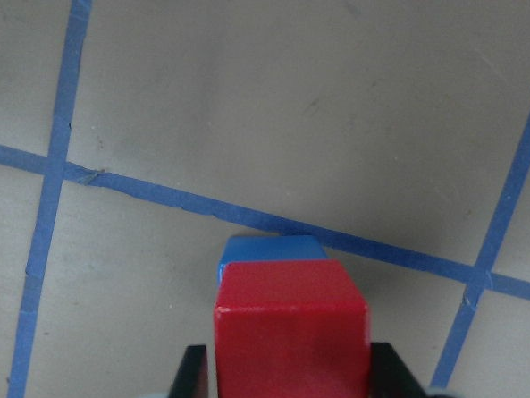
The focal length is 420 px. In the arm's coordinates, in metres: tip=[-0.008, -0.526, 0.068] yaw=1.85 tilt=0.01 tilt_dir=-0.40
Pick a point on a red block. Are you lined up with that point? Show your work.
Red block: at (293, 317)
Spot straight below the gripper: (287, 364)
Gap right in the picture ≈ 0.001 m
Gap up in the picture ≈ 0.028 m
Picture right, in the arm's axes = (cos(yaw), sin(yaw)) = (cos(1.85), sin(1.85)) = (-0.276, 0.961)
Picture up, in the arm's axes = (-sin(yaw), cos(yaw)) = (-0.961, -0.276)
Move = gap right × picture right + gap up × picture up = 0.001 × (-0.276, 0.961) + 0.028 × (-0.961, -0.276) = (-0.027, -0.007) m
New position = tip + move = (-0.008, -0.526) + (-0.027, -0.007) = (-0.035, -0.533) m
Distance to move = √((-0.027)² + (-0.007)²) = 0.028 m
Lined up (within 0.02 m)? 0.028 ≥ 0.02, so no
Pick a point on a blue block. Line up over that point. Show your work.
Blue block: at (283, 248)
Spot straight below the gripper: (287, 364)
Gap right in the picture ≈ 0.002 m
Gap up in the picture ≈ 0.036 m
Picture right, in the arm's axes = (cos(yaw), sin(yaw)) = (cos(1.85), sin(1.85)) = (-0.276, 0.961)
Picture up, in the arm's axes = (-sin(yaw), cos(yaw)) = (-0.961, -0.276)
Move = gap right × picture right + gap up × picture up = 0.002 × (-0.276, 0.961) + 0.036 × (-0.961, -0.276) = (-0.035, -0.008) m
New position = tip + move = (-0.008, -0.526) + (-0.035, -0.008) = (-0.043, -0.534) m
Distance to move = √((-0.035)² + (-0.008)²) = 0.036 m
Lined up before the move (within 0.02 m)? 0.036 ≥ 0.02, so no
